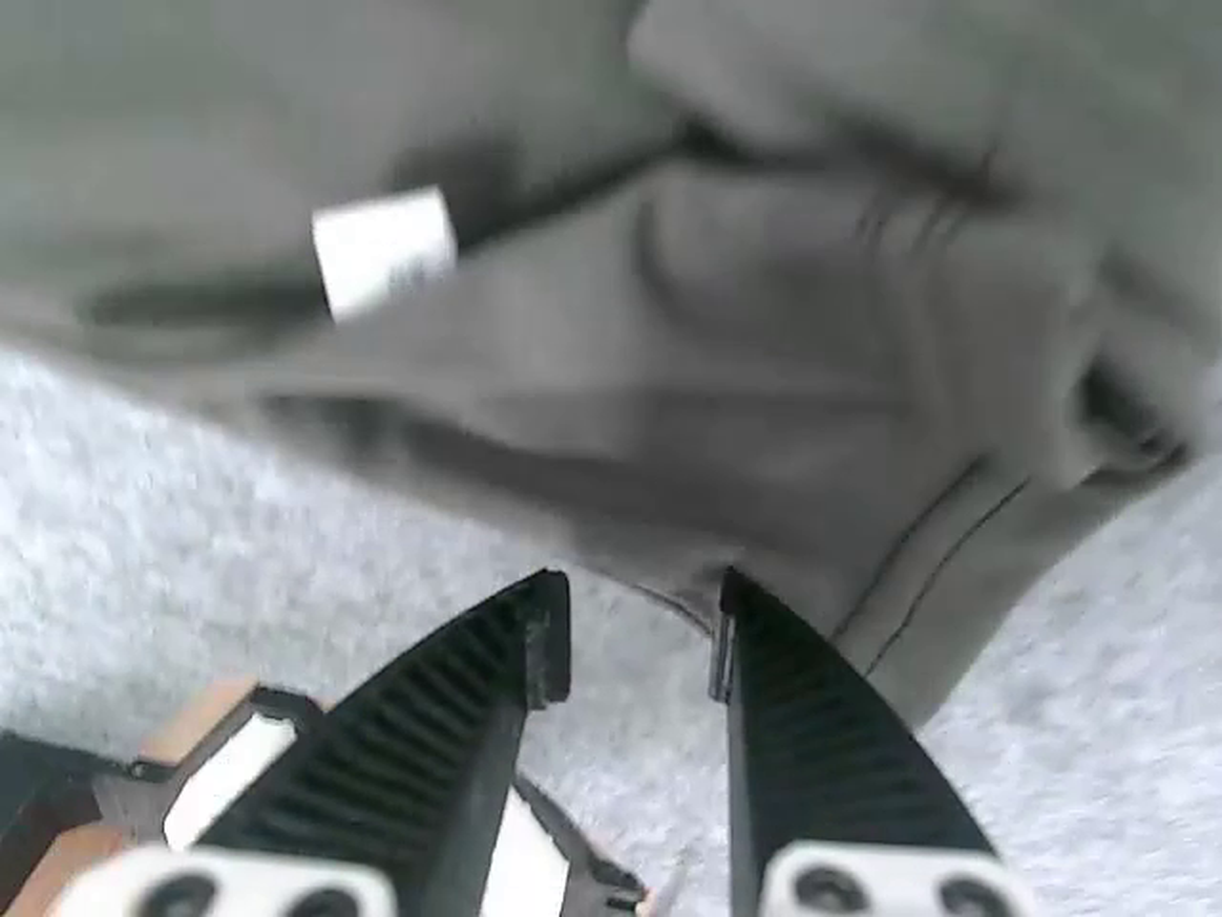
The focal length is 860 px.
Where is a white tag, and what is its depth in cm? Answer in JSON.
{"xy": [380, 251], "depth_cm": 13.5}
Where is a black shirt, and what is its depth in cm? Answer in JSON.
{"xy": [764, 381], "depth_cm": 14.0}
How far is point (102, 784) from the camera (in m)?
0.25
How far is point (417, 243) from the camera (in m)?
0.13
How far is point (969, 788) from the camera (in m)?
0.20
